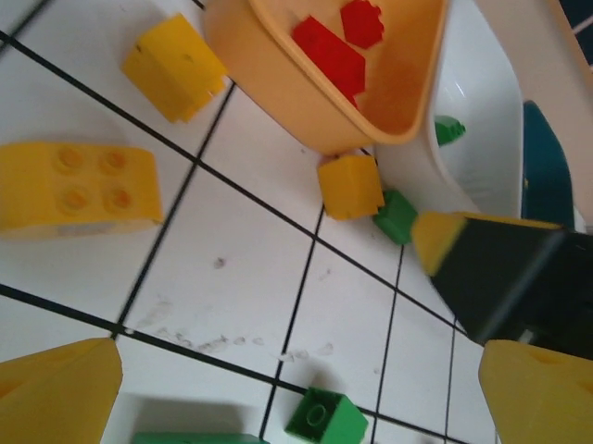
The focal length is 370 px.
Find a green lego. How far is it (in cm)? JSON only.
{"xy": [326, 418], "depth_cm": 21.3}
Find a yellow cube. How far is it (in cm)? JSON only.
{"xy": [171, 65], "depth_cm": 18.1}
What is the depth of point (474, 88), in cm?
44.8
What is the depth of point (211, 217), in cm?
21.5
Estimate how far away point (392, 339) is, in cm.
30.0
